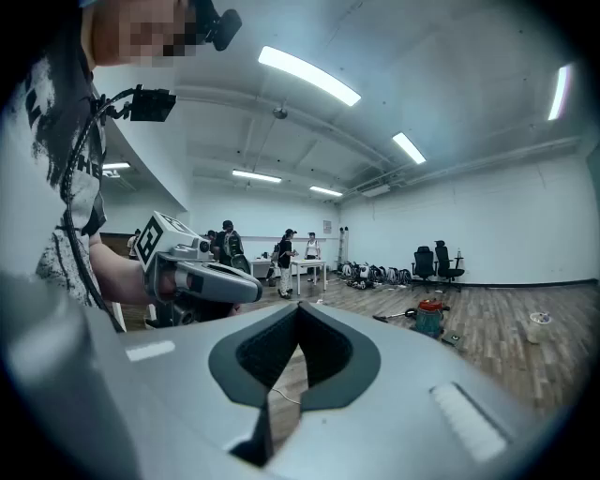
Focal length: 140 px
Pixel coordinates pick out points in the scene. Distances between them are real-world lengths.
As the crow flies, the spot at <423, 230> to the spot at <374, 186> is 1.94m.
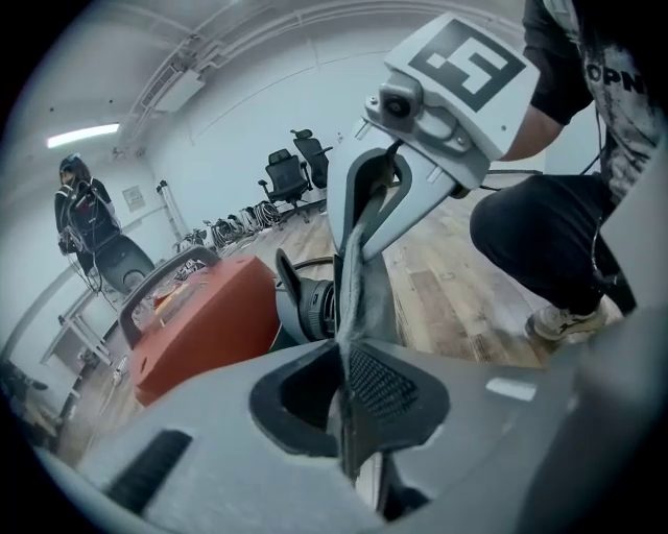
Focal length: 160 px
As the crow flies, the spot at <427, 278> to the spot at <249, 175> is 2.99m.
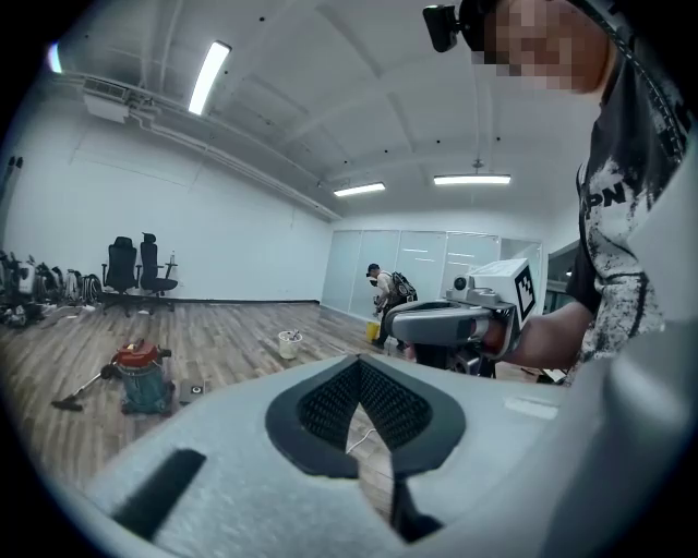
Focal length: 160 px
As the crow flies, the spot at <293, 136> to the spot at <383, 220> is 2.94m.
